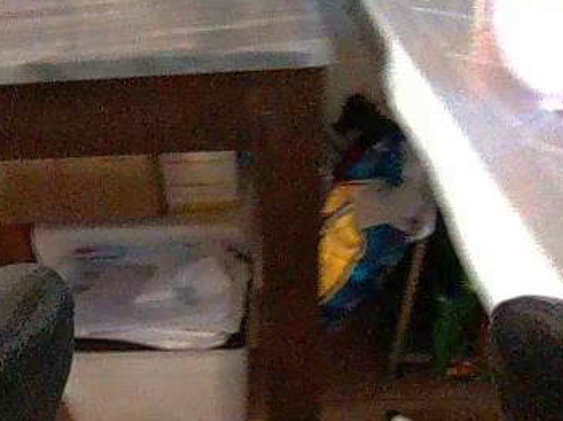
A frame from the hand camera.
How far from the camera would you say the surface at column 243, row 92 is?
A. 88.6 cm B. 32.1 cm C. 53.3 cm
C.
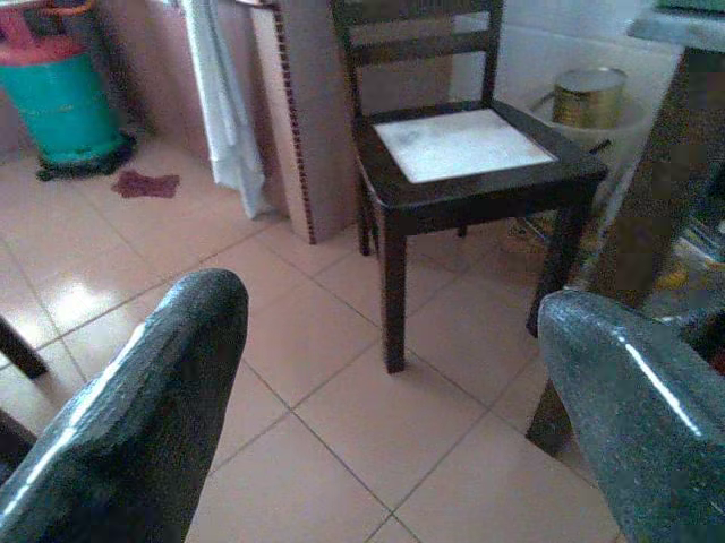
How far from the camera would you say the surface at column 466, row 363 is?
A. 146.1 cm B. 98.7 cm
B.
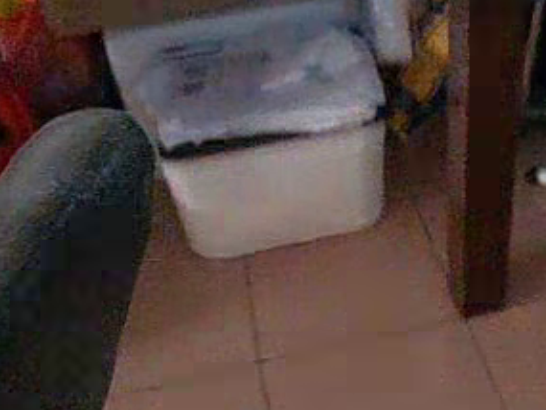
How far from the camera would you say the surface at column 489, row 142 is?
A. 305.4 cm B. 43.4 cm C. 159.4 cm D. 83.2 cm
D.
